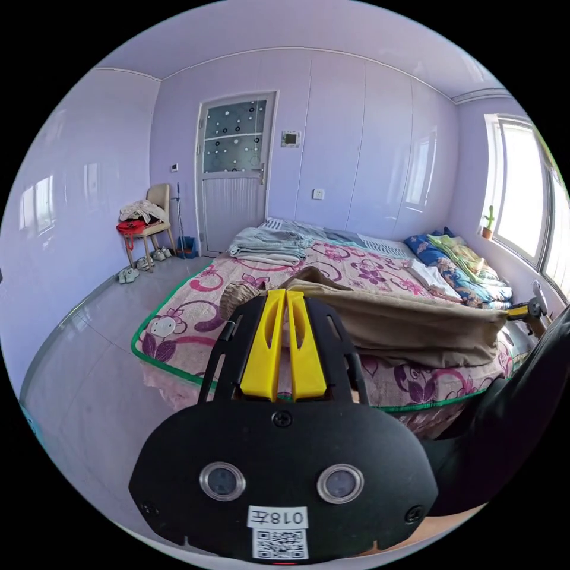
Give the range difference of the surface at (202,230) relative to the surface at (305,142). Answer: Approx. 0.99 m
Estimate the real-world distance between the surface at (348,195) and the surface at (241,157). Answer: Approx. 1.84 m
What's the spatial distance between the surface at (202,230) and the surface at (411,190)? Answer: Approx. 3.84 m
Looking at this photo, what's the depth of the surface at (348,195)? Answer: Approx. 2.27 m
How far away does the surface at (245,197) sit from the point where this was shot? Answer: Approx. 2.51 m
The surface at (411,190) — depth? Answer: Approx. 2.01 m
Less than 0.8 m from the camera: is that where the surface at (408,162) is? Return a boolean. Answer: False
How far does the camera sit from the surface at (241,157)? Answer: Approx. 2.15 m
